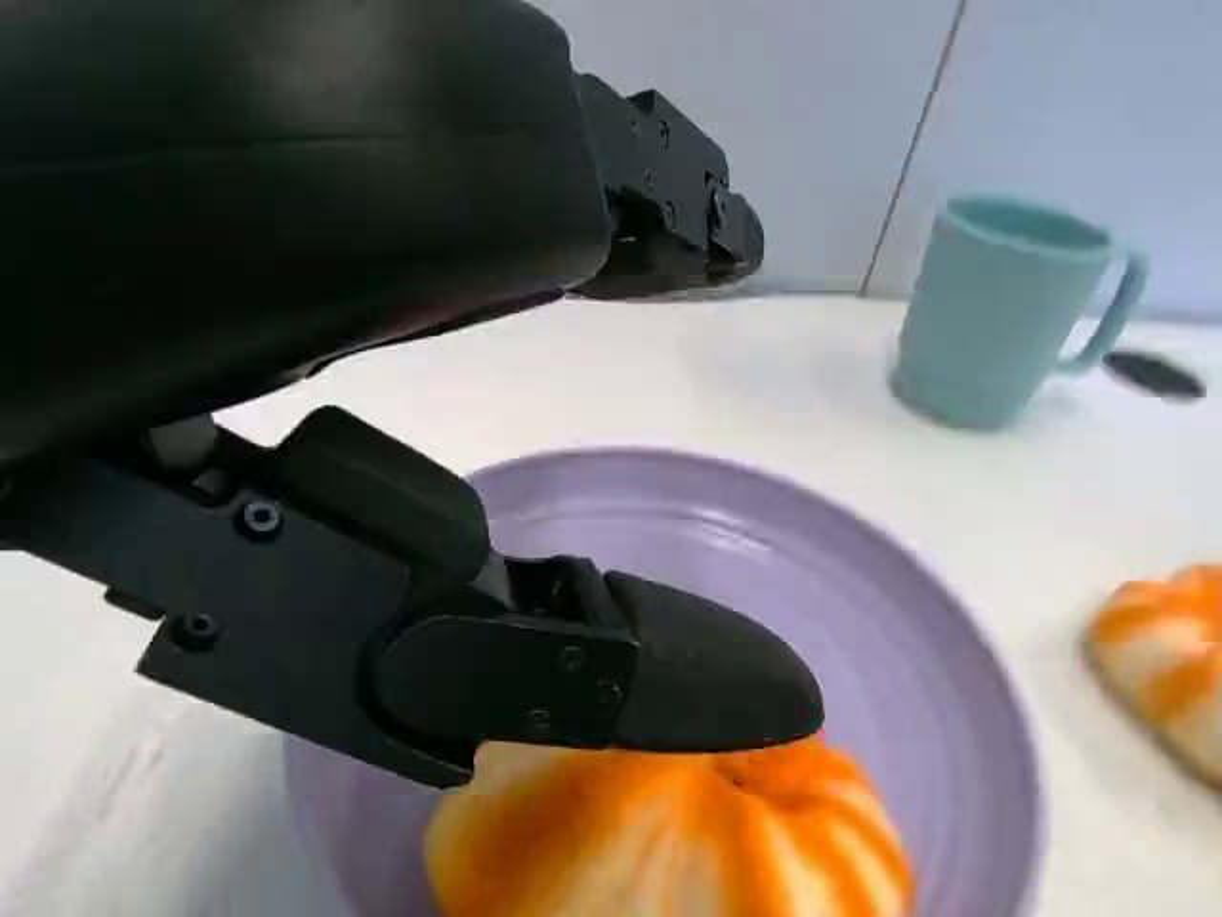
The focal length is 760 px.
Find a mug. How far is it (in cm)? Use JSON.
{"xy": [1012, 268], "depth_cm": 30.8}
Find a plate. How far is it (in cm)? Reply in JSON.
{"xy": [923, 705], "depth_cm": 22.3}
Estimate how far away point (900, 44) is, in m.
0.387
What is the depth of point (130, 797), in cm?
18.9
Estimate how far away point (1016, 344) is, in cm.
33.1
